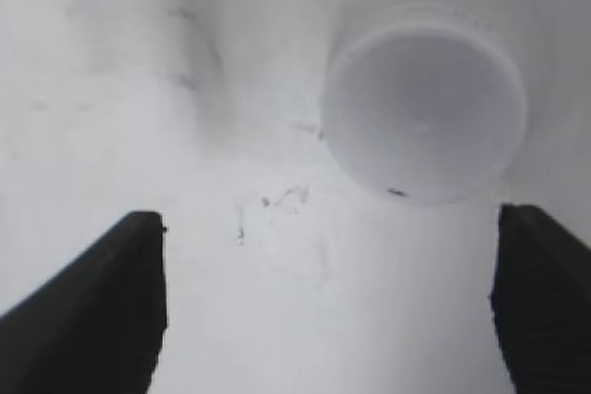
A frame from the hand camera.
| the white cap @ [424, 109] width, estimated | 3.8 centimetres |
